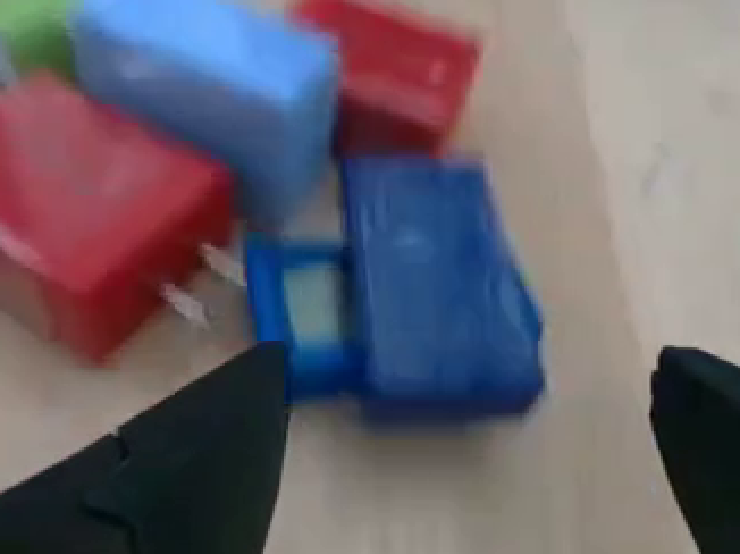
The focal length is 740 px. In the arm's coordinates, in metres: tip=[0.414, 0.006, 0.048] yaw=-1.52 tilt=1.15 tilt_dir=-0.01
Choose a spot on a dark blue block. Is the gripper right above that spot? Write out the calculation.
Dark blue block: pixel (446, 309)
Spot straight below the gripper: (412, 520)
Gap right in the picture ≈ 0.002 m
Gap up in the picture ≈ 0.029 m
Picture right, in the arm's axes = (cos(yaw), sin(yaw)) = (cos(-1.52), sin(-1.52)) = (0.051, -0.999)
Picture up, in the arm's axes = (-sin(yaw), cos(yaw)) = (0.999, 0.051)
Move = gap right × picture right + gap up × picture up = 0.002 × (0.051, -0.999) + 0.029 × (0.999, 0.051) = (0.029, -0.001) m
New position = tip + move = (0.414, 0.006) + (0.029, -0.001) = (0.443, 0.005) m
Distance to move = √(0.029² + (-0.001)²) = 0.029 m
Lined up (within 0.02 m)? 0.029 ≥ 0.02, so no
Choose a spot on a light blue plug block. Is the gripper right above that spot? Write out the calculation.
Light blue plug block: pixel (194, 60)
Spot straight below the gripper: (412, 520)
Gap right in the picture ≈ -0.055 m
Gap up in the picture ≈ 0.077 m
Picture right, in the arm's axes = (cos(yaw), sin(yaw)) = (cos(-1.52), sin(-1.52)) = (0.051, -0.999)
Picture up, in the arm's axes = (-sin(yaw), cos(yaw)) = (0.999, 0.051)
Move = gap right × picture right + gap up × picture up = -0.055 × (0.051, -0.999) + 0.077 × (0.999, 0.051) = (0.074, 0.059) m
New position = tip + move = (0.414, 0.006) + (0.074, 0.059) = (0.488, 0.065) m
Distance to move = √(0.074² + 0.059²) = 0.095 m
Lined up (within 0.02 m)? 0.095 ≥ 0.02, so no
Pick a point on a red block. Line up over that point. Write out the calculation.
Red block: pixel (62, 205)
Spot straight below the gripper: (412, 520)
Gap right in the picture ≈ -0.077 m
Gap up in the picture ≈ 0.047 m
Picture right, in the arm's axes = (cos(yaw), sin(yaw)) = (cos(-1.52), sin(-1.52)) = (0.051, -0.999)
Picture up, in the arm's axes = (-sin(yaw), cos(yaw)) = (0.999, 0.051)
Move = gap right × picture right + gap up × picture up = -0.077 × (0.051, -0.999) + 0.047 × (0.999, 0.051) = (0.043, 0.079) m
New position = tip + move = (0.414, 0.006) + (0.043, 0.079) = (0.457, 0.085) m
Distance to move = √(0.043² + 0.079²) = 0.090 m
Lined up to begin with (within 0.02 m)? 0.090 ≥ 0.02, so no
